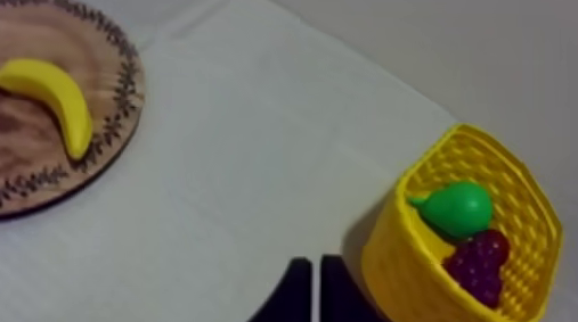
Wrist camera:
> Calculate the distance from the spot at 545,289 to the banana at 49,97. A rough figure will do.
48 cm.
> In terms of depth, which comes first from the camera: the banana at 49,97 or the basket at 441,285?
The basket.
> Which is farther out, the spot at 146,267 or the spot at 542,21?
The spot at 542,21.
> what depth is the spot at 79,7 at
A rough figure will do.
46 cm.
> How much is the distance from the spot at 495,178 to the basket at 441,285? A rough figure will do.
21 cm.
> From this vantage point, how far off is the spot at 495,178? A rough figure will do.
46 cm.
